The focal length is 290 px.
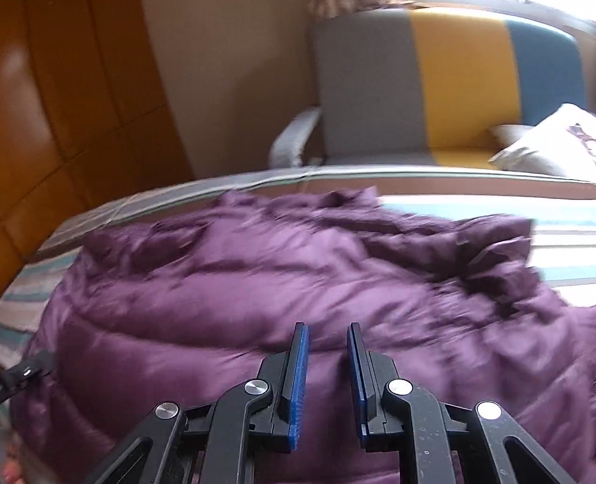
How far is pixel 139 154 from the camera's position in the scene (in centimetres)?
130.9

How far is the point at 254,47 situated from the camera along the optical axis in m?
1.151

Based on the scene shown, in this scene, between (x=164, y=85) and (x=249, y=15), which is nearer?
(x=249, y=15)

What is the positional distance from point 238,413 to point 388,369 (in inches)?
1.94

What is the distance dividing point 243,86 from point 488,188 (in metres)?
1.317

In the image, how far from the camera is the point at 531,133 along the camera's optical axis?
21.70 inches

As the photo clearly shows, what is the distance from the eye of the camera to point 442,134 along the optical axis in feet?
2.926

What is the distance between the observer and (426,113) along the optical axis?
87.5 centimetres

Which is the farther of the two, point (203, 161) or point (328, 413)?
point (203, 161)

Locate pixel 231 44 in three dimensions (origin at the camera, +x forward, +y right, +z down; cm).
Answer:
(116.9, -35.0, -96.9)

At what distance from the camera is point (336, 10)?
88.5 cm

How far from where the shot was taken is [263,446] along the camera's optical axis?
6.3 cm

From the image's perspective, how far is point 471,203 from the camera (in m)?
0.298

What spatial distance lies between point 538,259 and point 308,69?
4.102ft

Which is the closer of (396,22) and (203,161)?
(396,22)

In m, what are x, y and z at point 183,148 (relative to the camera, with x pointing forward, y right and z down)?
(1.626, -0.709, -0.576)

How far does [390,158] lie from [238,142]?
89.9cm

